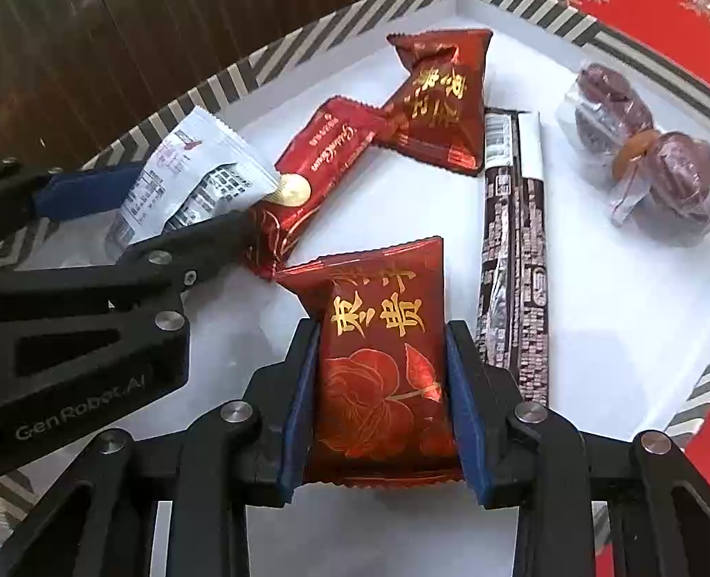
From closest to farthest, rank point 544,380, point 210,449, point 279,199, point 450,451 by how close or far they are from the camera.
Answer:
point 210,449, point 450,451, point 544,380, point 279,199

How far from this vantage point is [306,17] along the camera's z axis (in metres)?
0.347

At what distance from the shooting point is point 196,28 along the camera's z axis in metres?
0.296

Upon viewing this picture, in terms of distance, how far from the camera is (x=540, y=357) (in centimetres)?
12.3

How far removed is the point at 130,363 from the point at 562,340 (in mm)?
127

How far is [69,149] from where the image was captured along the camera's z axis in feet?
0.980

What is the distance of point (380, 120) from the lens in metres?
0.171

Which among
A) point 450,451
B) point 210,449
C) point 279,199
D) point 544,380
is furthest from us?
point 279,199

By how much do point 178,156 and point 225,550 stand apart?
0.149m

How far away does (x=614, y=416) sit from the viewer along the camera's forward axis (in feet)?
0.380

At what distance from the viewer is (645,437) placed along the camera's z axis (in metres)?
0.066

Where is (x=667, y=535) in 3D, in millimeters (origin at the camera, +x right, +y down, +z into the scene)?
(47, 41, 45)

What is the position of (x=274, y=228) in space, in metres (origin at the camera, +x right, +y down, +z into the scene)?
(-0.031, -0.022, 0.160)

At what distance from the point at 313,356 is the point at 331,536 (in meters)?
0.062

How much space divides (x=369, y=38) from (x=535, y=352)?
0.185 metres

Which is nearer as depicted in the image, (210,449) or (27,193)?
(210,449)

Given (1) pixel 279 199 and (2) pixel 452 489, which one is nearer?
(2) pixel 452 489

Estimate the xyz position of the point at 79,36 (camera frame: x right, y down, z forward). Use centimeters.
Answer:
(-22.2, -18.6, 23.8)

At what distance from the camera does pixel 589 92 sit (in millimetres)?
127

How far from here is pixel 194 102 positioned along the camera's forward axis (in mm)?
176

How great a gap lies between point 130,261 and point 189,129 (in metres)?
0.080

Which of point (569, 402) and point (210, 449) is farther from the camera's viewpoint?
point (569, 402)

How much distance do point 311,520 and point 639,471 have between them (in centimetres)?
9.6
